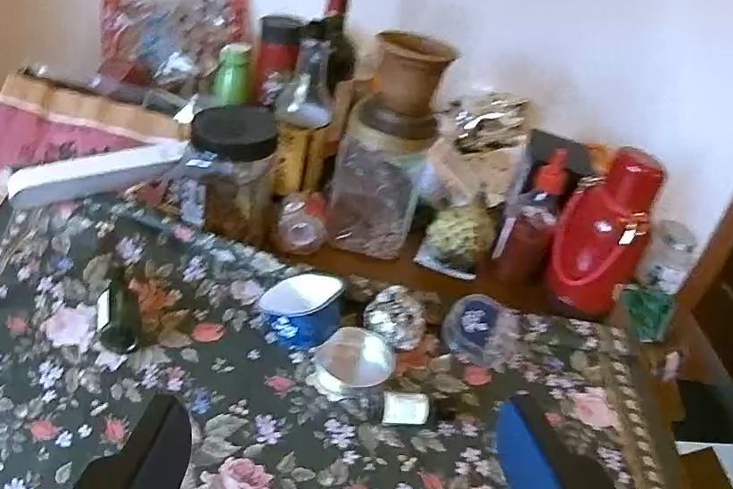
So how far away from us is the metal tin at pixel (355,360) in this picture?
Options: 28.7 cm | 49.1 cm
49.1 cm
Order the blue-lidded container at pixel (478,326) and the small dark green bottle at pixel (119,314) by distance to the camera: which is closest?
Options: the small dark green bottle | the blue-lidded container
the small dark green bottle
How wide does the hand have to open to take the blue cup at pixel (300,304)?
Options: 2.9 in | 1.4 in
2.9 in
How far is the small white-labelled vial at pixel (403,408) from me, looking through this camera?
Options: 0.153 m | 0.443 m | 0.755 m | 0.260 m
0.443 m
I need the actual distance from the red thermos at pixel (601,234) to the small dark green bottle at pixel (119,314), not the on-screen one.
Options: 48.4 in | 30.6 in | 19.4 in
19.4 in
